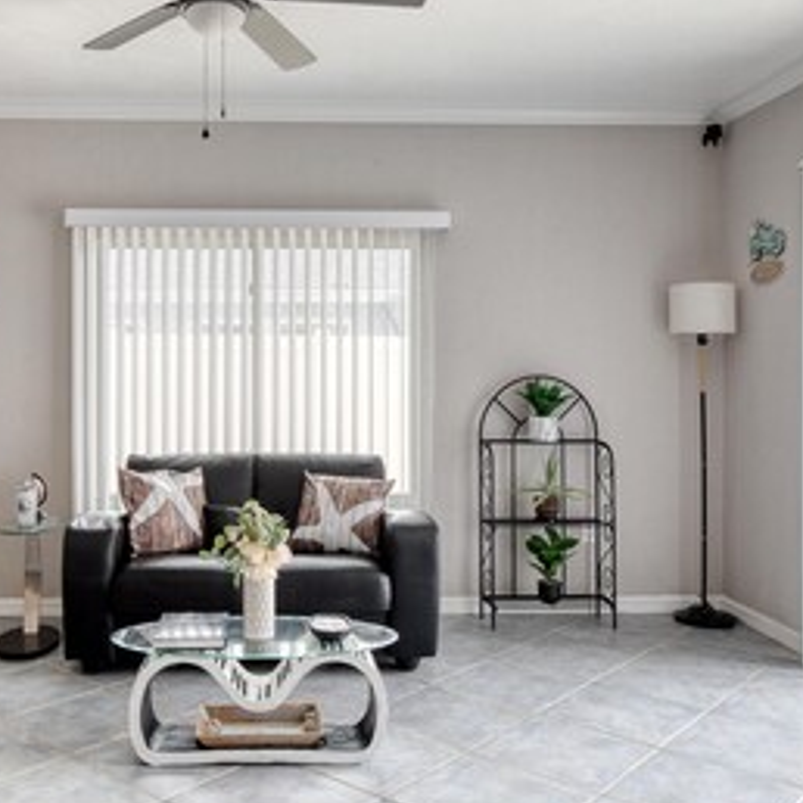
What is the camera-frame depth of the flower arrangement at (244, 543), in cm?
310.7
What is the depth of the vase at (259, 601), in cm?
306.2
